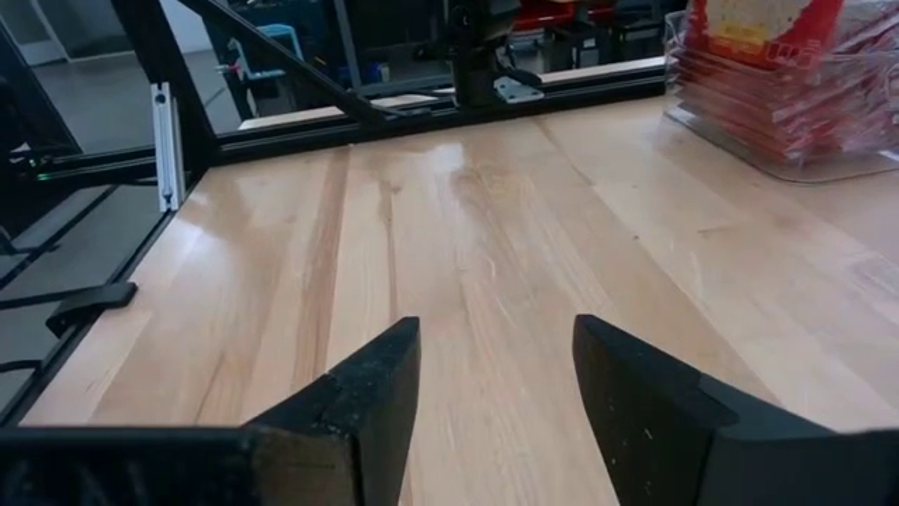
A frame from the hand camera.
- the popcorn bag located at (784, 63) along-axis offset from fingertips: 299mm.
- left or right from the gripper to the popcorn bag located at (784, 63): Right.
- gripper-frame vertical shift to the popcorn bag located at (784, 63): 72mm up.
